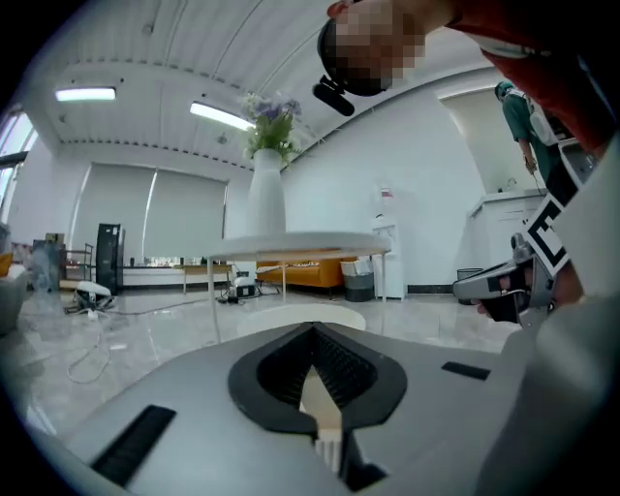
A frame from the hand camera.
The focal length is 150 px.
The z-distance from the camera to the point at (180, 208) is 2.37m.
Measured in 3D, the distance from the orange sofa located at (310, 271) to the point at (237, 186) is 3.03m.
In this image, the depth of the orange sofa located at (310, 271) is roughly 1.53m.
